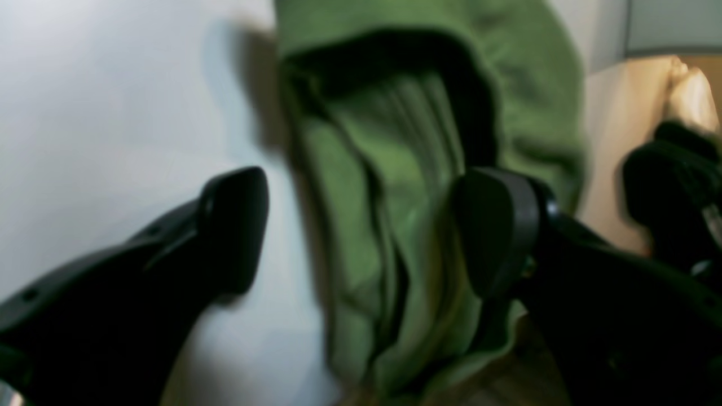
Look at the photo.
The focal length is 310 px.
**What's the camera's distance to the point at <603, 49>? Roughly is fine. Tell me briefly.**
The camera sees the point at <603, 49> at a depth of 0.38 m.

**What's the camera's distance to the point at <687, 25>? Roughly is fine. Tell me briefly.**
The camera sees the point at <687, 25> at a depth of 0.40 m.

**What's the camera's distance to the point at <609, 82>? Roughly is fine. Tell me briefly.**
The camera sees the point at <609, 82> at a depth of 0.41 m.

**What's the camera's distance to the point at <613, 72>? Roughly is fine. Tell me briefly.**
The camera sees the point at <613, 72> at a depth of 0.41 m.

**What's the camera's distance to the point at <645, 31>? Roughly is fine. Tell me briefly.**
The camera sees the point at <645, 31> at a depth of 0.42 m.

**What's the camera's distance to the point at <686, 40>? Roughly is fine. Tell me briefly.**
The camera sees the point at <686, 40> at a depth of 0.40 m.

